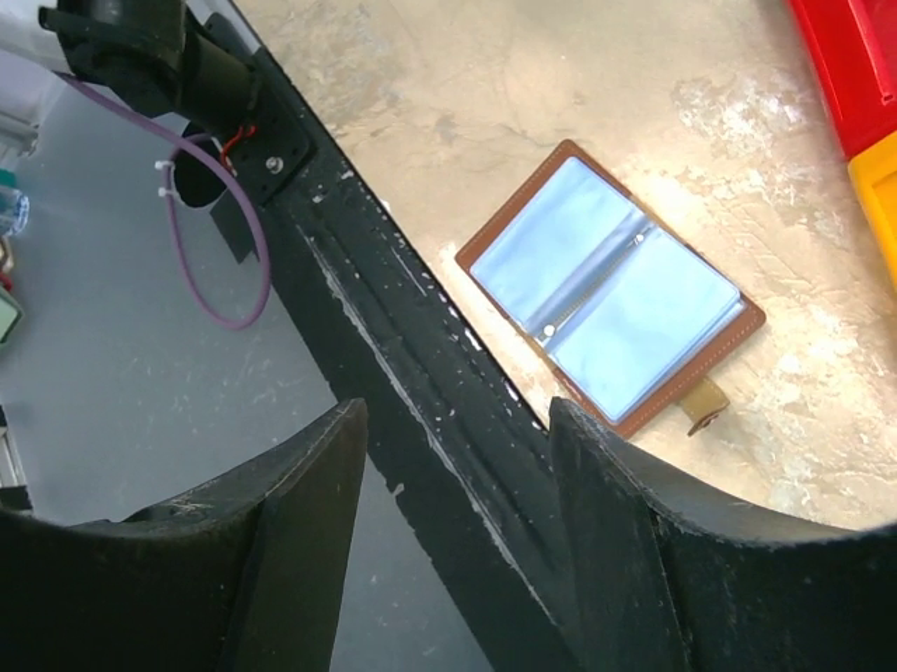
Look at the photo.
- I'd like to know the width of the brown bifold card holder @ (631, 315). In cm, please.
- That'd be about 9.9 cm.
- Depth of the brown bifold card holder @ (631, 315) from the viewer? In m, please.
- About 0.301 m from the camera.
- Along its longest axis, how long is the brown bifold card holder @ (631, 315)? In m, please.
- Approximately 0.176 m.
